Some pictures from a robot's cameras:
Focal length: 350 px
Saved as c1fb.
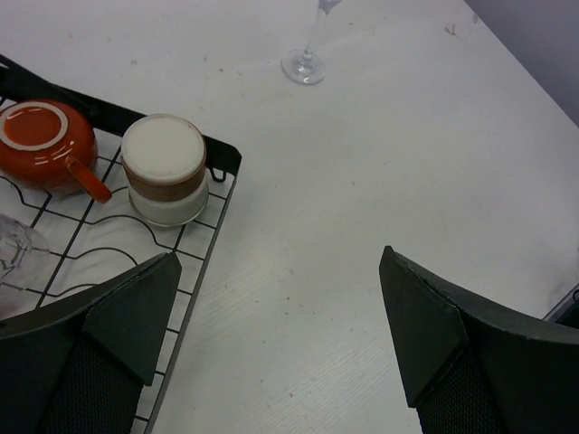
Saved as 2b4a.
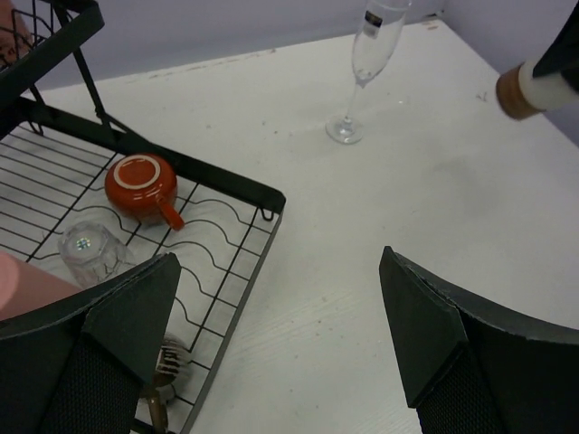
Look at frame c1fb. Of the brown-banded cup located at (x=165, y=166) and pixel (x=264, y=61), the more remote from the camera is pixel (x=264, y=61).
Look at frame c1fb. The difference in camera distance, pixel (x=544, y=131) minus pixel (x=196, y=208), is 0.246 m.
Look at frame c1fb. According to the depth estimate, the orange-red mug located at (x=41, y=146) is 0.287 m from the camera.
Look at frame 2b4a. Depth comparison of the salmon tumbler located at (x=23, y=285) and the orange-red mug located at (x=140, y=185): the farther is the orange-red mug.
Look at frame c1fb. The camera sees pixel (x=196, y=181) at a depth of 0.300 m.
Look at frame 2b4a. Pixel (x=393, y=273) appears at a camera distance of 0.132 m.
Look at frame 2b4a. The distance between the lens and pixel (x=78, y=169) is 0.490 m.
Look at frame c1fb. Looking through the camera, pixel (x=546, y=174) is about 0.545 m away.
